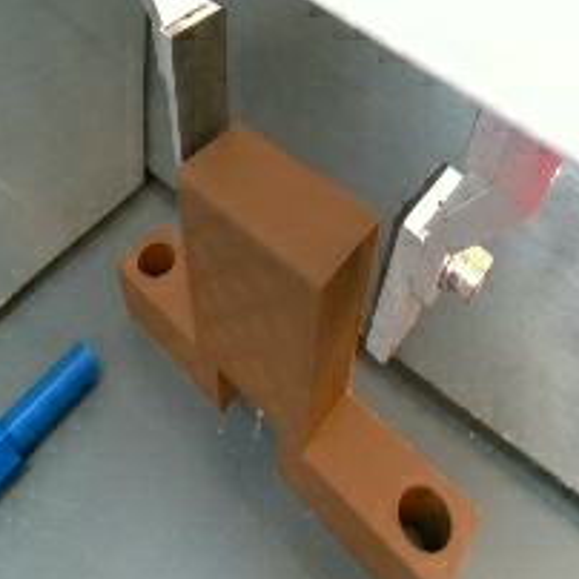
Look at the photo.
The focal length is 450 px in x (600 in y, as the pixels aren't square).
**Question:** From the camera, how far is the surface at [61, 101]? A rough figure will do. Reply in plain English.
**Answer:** The camera sees the surface at [61, 101] at a depth of 26 centimetres.

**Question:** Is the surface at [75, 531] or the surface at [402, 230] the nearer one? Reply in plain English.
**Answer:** In this photo, of the surface at [75, 531] and the surface at [402, 230], the one closer to the camera is the surface at [402, 230].

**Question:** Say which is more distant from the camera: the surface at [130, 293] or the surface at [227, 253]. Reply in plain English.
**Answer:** Given the surface at [130, 293] and the surface at [227, 253], the farther one from the lens is the surface at [130, 293].

